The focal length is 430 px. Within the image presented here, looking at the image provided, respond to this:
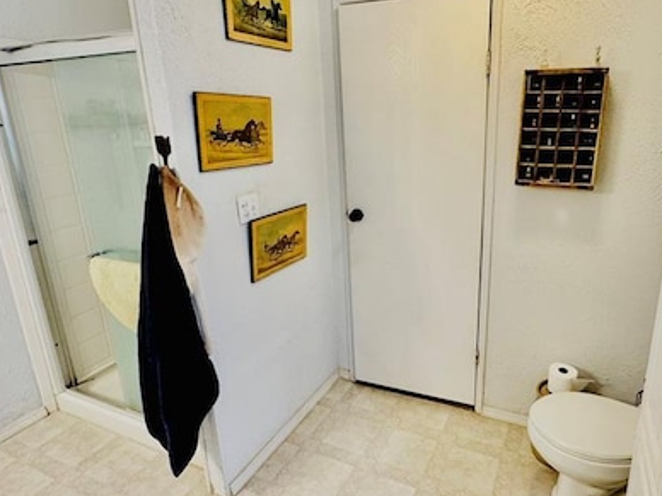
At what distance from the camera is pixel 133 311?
204 cm

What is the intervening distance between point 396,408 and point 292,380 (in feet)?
1.91

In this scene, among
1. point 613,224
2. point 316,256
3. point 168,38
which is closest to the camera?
point 168,38

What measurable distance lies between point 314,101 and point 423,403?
1.67m

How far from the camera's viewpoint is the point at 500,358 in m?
2.06

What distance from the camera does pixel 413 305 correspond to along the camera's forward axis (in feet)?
7.20

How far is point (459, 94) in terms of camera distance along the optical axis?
179 cm

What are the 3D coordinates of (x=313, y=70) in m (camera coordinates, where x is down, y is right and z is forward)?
(-0.85, -0.07, 2.04)

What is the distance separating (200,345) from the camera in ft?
5.24

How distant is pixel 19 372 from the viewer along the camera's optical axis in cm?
235

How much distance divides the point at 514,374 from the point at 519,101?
1289mm

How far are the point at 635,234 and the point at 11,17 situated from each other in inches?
111

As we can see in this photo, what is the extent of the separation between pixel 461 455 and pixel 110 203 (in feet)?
6.64

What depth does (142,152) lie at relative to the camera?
76.0 inches

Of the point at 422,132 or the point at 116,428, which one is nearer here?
the point at 422,132

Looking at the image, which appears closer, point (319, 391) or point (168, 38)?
point (168, 38)

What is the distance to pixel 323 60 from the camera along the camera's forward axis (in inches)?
81.7

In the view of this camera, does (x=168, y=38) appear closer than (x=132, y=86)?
Yes

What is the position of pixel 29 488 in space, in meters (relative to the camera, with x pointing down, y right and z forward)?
(0.99, -1.22, 2.03)

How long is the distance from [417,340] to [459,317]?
274 millimetres

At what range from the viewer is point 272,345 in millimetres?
2006

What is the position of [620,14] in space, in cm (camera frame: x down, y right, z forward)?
(-88, 109, 145)

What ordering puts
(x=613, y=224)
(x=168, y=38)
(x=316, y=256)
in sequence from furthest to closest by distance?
(x=316, y=256), (x=613, y=224), (x=168, y=38)
